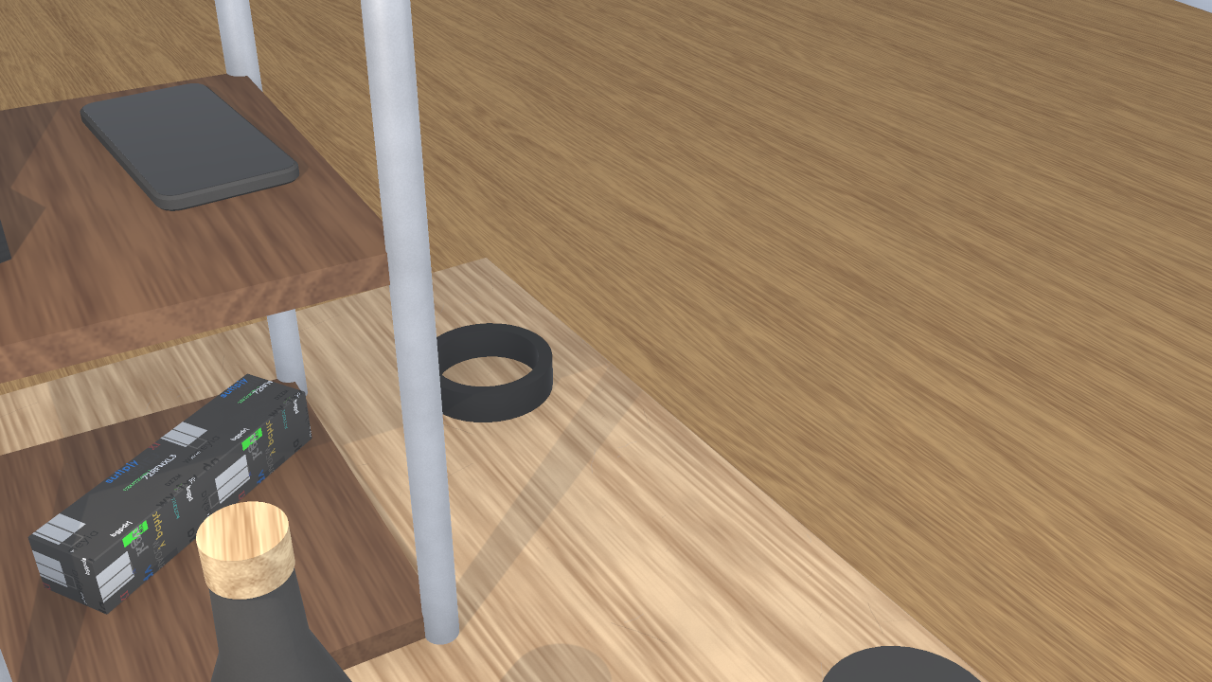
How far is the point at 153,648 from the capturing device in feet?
2.107

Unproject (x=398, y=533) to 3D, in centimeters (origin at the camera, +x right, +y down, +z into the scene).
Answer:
(-13.0, 12.0, 74.6)

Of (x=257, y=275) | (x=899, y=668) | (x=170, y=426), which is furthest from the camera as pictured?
(x=170, y=426)

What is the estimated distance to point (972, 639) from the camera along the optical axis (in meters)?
1.568

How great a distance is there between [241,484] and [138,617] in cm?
10.8

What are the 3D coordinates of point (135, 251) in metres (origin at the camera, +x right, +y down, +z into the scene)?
(-0.213, -0.041, 0.542)

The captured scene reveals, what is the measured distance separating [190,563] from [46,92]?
2941mm

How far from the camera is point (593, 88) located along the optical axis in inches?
129.53

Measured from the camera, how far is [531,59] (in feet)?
11.455

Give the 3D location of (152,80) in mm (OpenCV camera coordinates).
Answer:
(-1256, -723, 3317)

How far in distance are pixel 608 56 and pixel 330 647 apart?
10.001ft

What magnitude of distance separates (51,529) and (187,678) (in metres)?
0.121

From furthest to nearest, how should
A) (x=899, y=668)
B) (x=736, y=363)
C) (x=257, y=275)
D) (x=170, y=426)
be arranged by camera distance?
(x=736, y=363) > (x=170, y=426) > (x=899, y=668) > (x=257, y=275)

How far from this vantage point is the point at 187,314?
1.665 ft

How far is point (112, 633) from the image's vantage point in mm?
651

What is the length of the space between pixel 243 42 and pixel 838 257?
1875 millimetres

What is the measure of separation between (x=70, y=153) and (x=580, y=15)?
3.362 meters

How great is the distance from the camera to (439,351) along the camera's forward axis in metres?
0.886

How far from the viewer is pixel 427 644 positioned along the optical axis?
66.8cm

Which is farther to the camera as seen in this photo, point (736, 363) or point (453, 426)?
point (736, 363)

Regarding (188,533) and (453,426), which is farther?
(453,426)

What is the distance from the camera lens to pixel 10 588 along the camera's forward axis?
679 millimetres
